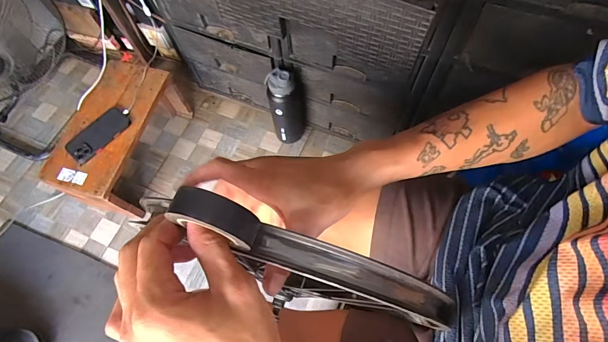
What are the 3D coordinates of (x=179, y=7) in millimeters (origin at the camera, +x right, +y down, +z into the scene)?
(-318, -418, 882)

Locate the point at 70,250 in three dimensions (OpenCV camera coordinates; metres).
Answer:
(-0.684, 0.234, 1.014)

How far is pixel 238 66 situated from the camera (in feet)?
3.36

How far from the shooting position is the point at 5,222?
1.03 m

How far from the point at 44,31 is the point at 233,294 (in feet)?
4.52

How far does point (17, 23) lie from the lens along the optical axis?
1115 mm

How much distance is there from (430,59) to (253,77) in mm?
533

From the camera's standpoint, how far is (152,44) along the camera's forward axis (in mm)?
1205

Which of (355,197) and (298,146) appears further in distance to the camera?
(298,146)

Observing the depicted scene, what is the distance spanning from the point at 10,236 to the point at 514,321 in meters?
1.24

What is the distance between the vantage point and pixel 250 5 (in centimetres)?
48.1

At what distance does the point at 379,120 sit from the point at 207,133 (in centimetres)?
57.1

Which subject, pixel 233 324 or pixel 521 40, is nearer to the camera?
pixel 233 324

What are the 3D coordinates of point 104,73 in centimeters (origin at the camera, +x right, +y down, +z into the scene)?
(-56.7, -27.7, 98.4)

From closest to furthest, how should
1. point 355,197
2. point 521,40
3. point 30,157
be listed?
1. point 355,197
2. point 521,40
3. point 30,157

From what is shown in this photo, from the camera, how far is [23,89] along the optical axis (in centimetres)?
120.0

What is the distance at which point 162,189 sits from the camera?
1092mm

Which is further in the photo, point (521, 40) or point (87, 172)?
point (87, 172)

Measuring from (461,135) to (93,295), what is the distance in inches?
41.26

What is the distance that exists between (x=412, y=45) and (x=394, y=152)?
0.18m

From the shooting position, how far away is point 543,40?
1.907ft

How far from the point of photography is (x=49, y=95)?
1.23 meters

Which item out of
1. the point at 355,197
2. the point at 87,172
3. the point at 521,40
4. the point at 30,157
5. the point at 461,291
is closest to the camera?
the point at 355,197
